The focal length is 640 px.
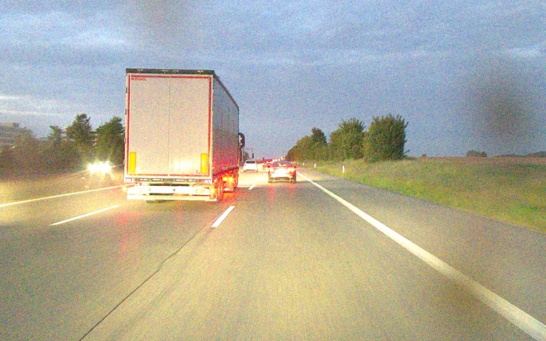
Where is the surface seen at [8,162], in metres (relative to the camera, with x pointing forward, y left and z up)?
(81.13, 32.93, 1.02)

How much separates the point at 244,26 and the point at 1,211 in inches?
338

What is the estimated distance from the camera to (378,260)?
9.85m

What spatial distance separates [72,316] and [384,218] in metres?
11.6

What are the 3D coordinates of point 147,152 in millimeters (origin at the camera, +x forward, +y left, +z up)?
(17491, 3397, 457)

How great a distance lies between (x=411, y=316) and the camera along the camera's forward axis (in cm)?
635

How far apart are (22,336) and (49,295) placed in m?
1.69

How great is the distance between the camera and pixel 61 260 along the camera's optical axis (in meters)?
9.80

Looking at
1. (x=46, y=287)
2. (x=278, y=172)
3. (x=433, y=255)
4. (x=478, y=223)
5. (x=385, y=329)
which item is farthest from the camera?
(x=278, y=172)

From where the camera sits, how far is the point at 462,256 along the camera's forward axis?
10332 millimetres

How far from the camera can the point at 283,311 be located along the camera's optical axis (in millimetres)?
6549

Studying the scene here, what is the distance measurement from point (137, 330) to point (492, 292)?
4074 mm

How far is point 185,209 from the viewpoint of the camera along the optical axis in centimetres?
1932

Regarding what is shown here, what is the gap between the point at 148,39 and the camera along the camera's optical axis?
680 inches

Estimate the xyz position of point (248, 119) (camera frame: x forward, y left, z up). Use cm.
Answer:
(1749, 68, 133)

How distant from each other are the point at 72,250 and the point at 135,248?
3.36ft

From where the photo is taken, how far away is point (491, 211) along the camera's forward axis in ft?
59.7

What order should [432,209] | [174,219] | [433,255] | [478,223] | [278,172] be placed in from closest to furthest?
[433,255]
[478,223]
[174,219]
[432,209]
[278,172]

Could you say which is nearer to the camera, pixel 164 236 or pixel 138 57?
pixel 164 236

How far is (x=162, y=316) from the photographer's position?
6311mm

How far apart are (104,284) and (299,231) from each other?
21.2 ft

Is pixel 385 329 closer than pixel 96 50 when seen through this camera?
Yes

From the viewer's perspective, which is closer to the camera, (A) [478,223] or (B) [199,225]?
(B) [199,225]
